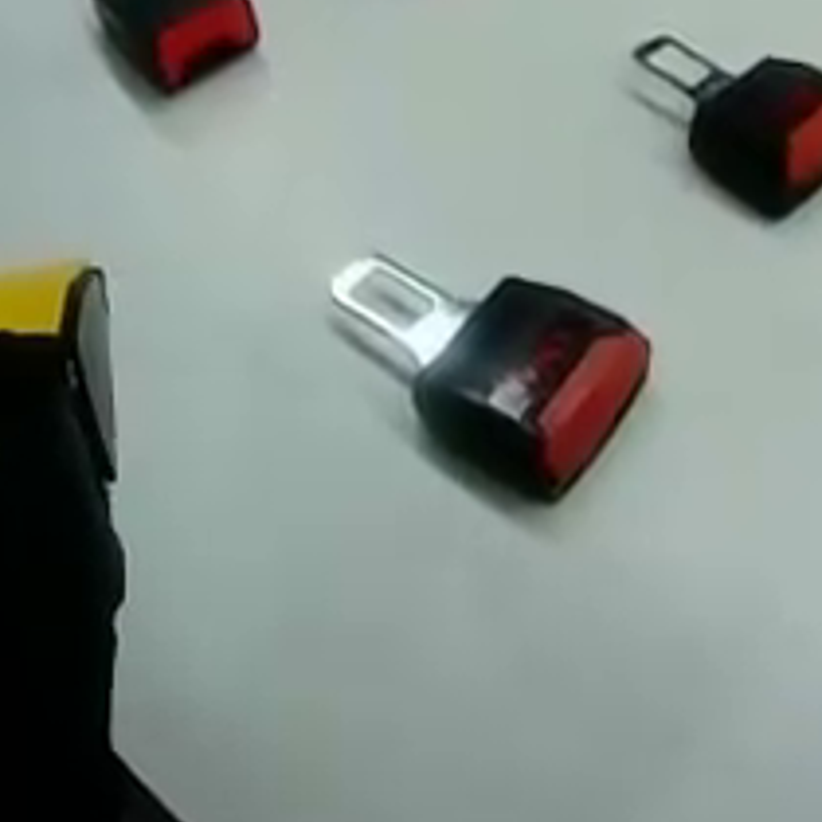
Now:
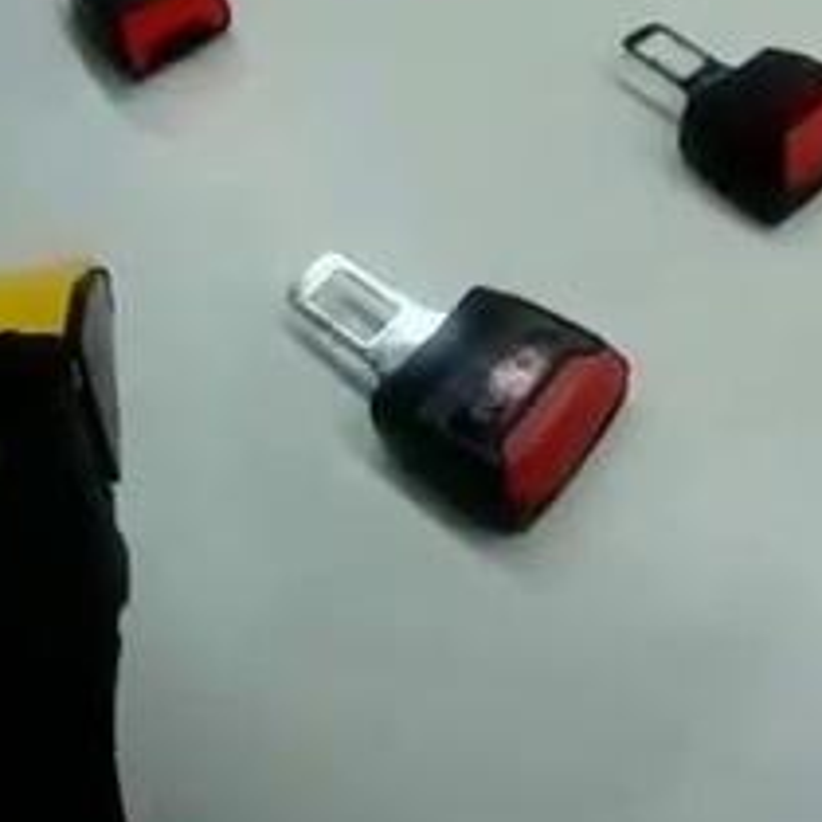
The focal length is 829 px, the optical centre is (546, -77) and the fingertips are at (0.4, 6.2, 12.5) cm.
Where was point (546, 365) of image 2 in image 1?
[576, 346]
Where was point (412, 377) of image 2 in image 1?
[451, 362]
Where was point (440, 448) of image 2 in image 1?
[480, 424]
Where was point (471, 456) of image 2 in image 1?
[511, 428]
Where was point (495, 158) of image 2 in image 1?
[516, 162]
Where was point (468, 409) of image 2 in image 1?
[506, 385]
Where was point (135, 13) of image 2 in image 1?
[168, 31]
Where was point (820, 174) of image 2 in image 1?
[820, 172]
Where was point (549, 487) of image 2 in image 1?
[580, 460]
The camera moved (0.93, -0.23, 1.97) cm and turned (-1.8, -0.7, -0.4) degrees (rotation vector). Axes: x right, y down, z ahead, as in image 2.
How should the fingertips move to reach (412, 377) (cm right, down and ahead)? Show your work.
Same point in image 1: (451, 362)
Lens distortion: too large to triangulate
Estimated depth ≈ 17.6 cm
Right of the camera ≈ -3.2 cm
Down from the camera ≈ 10.9 cm
From the fingertips = (right, down, depth) - fingertips = (-3.2, 10.9, 17.6) - (0.4, 6.2, 12.5) = (-3.6, 4.7, 5.1) cm
Is that point where the fingertips would close? no
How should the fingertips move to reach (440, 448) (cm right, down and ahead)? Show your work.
Same point in image 1: (480, 424)
Lens distortion: too large to triangulate
Estimated depth ≈ 16.1 cm
Right of the camera ≈ -2.4 cm
Down from the camera ≈ 12.0 cm
From the fingertips = (right, down, depth) - fingertips = (-2.4, 12.0, 16.1) - (0.4, 6.2, 12.5) = (-2.8, 5.8, 3.6) cm
Is that point where the fingertips would close? no
